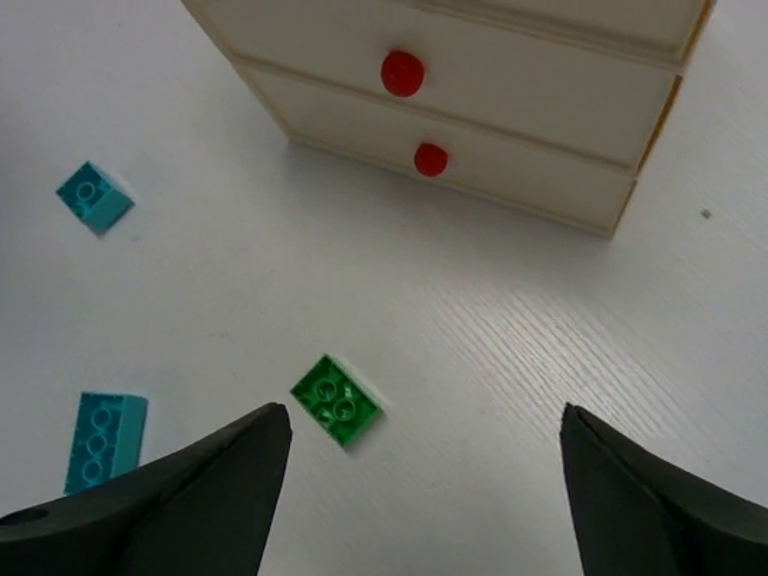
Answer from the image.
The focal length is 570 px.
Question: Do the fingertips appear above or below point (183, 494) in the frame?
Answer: In the frame, the fingertips are above point (183, 494).

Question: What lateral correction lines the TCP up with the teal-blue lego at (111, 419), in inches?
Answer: Something like 8.0 inches left.

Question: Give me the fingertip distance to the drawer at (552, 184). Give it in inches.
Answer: approx 8.0 inches

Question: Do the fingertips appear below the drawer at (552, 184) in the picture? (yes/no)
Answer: Yes.

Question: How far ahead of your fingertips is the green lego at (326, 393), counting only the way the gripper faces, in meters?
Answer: Still 0.112 meters.

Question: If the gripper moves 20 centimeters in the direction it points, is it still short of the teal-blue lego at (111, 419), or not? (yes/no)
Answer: No.

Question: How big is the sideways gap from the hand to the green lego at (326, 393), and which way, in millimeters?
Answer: 66 millimeters left, approximately.

